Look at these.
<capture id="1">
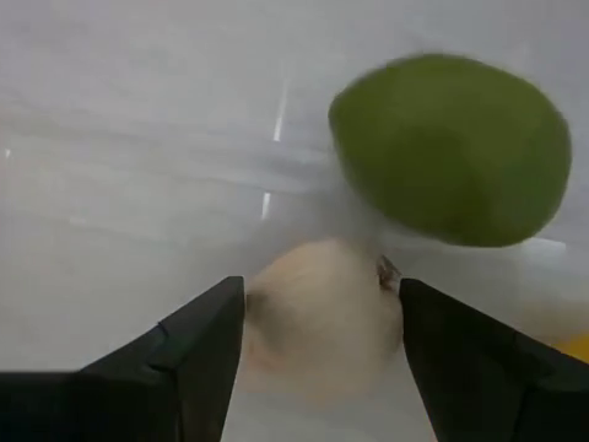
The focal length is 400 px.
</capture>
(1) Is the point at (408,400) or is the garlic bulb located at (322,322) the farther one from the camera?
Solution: The point at (408,400).
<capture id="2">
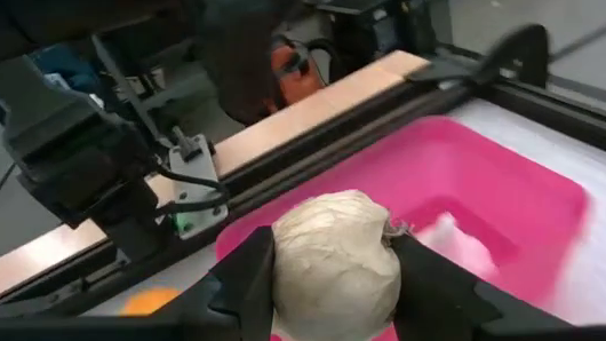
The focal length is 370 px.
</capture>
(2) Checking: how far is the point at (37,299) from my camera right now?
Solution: Roughly 34.0 centimetres.
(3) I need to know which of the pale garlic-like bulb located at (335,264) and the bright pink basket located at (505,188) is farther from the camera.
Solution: The bright pink basket.
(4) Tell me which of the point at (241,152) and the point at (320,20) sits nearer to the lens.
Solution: The point at (241,152).
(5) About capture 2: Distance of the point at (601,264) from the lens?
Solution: Roughly 21.4 centimetres.
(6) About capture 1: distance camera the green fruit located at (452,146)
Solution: Roughly 9.1 centimetres.
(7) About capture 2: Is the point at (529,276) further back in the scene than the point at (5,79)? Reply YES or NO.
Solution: NO.
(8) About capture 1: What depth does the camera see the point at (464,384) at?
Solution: Roughly 7.6 centimetres.
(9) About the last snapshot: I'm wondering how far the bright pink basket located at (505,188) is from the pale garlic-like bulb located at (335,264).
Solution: Roughly 18.8 centimetres.
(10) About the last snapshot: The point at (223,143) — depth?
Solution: Roughly 49.6 centimetres.
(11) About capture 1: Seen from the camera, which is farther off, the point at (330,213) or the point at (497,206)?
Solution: The point at (330,213).
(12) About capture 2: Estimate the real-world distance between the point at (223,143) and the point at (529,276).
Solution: Roughly 39.5 centimetres.
